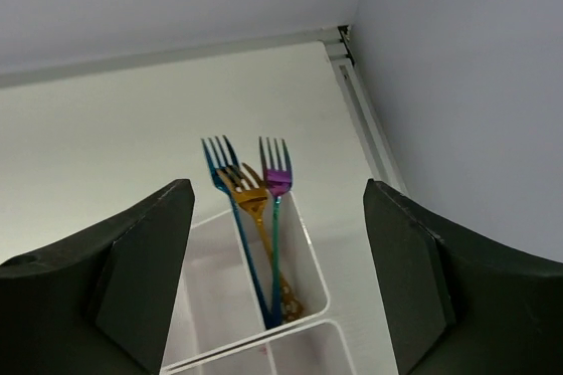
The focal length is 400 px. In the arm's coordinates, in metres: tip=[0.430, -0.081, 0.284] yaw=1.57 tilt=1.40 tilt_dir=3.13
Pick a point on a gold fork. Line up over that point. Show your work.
Gold fork: pixel (251, 197)
Spot straight below the gripper: (266, 288)
Offset right in the picture: about -0.014 m
Offset up in the picture: about 0.055 m
Picture right, in the arm's axes = (cos(yaw), sin(yaw)) = (cos(1.57), sin(1.57)) = (0.001, 1.000)
Picture up, in the arm's axes = (-sin(yaw), cos(yaw)) = (-1.000, 0.001)
Move = offset right * picture right + offset up * picture up = -0.014 * (0.001, 1.000) + 0.055 * (-1.000, 0.001) = (-0.055, -0.014) m
Target = tip + move = (0.430, -0.081) + (-0.055, -0.014) = (0.375, -0.095) m
Distance to move = sqrt((-0.055)^2 + (-0.014)^2) = 0.057 m
Lined up before moving (within 0.02 m)? 0.057 >= 0.02, so no
